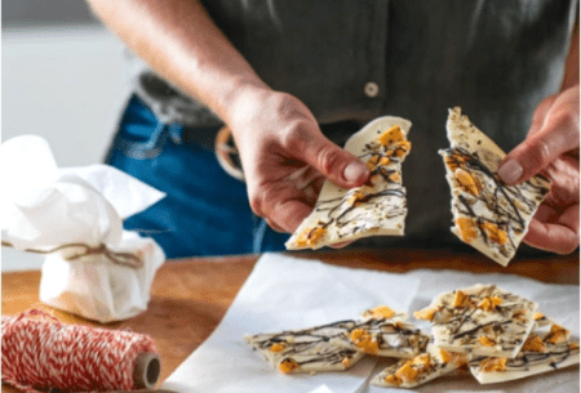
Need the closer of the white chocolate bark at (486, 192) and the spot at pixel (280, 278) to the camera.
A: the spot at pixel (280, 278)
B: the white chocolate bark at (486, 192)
B
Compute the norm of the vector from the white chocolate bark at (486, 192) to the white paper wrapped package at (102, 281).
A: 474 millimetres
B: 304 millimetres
B
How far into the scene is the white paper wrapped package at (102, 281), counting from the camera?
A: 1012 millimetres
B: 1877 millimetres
A
